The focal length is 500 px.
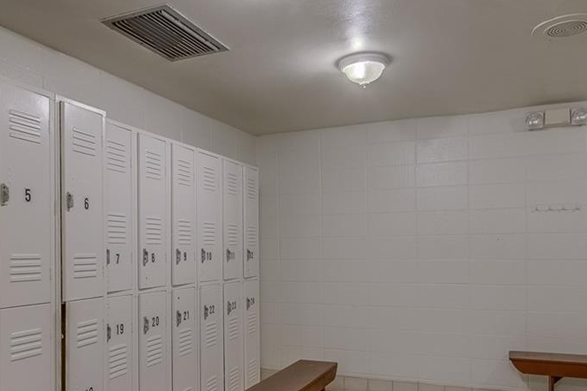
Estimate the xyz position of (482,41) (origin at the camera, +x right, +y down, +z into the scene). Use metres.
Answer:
(1.29, -1.03, 3.60)

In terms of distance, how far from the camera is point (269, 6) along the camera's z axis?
298 cm

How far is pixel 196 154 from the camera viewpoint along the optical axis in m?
4.58

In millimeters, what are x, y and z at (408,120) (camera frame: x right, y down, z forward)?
(1268, -800, 5744)

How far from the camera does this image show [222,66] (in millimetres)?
3982

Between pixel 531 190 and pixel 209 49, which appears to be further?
pixel 531 190

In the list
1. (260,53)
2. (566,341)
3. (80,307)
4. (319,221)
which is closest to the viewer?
(80,307)

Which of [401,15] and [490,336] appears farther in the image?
[490,336]

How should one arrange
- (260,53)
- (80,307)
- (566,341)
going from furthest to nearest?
(566,341)
(260,53)
(80,307)

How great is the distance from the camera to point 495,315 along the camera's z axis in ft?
17.0

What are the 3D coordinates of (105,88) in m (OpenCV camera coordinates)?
(-1.53, -0.83, 4.06)

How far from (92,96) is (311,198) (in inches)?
115

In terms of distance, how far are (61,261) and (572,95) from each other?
4686 mm

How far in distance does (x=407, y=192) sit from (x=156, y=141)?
2915mm

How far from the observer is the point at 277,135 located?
635 centimetres

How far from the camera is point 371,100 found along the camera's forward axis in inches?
197

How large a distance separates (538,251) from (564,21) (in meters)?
2.62

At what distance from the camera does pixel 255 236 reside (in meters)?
5.72

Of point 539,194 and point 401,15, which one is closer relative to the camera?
point 401,15

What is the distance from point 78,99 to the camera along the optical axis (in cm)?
376

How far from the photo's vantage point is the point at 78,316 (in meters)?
3.07

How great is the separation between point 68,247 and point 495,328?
4251mm

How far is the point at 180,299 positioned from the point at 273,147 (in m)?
2.70
